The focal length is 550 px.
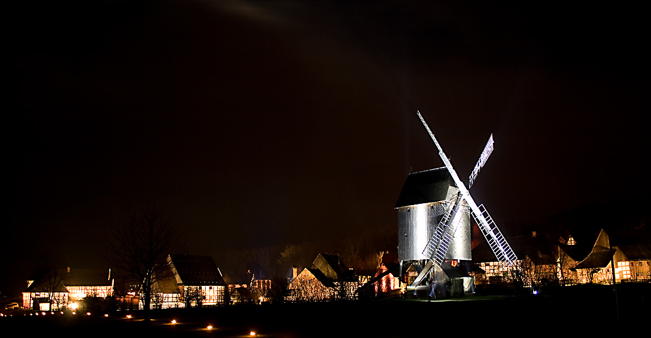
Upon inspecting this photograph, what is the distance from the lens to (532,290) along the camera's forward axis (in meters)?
47.6

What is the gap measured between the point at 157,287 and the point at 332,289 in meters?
22.7

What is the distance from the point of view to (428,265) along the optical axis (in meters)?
53.1

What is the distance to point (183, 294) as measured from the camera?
2628 inches

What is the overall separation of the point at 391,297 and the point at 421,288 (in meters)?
3.72

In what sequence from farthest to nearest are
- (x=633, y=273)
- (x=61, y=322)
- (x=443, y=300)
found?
(x=633, y=273) > (x=443, y=300) > (x=61, y=322)

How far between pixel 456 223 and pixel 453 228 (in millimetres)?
737

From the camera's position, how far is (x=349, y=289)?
70.4m

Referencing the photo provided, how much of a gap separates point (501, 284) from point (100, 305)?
147 ft

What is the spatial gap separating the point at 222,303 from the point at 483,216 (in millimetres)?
29743

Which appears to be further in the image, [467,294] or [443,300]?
[467,294]

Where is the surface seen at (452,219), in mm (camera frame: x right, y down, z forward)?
(12172, 4881, 53188)

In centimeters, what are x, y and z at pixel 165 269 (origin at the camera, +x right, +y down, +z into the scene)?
(-1052, 660, 3641)

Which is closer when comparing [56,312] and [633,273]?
[56,312]

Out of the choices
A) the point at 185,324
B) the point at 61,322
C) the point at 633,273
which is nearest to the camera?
the point at 185,324

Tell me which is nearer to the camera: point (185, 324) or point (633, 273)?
point (185, 324)

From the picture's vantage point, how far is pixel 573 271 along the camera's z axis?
73000mm

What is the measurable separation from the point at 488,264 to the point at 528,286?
2750cm

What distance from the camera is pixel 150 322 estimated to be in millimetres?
30609

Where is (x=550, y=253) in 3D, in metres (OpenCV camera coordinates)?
(31.63, 11.81, 77.81)

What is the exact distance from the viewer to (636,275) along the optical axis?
66.0 metres

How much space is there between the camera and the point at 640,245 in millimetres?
71000

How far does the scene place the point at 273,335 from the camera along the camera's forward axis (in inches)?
862
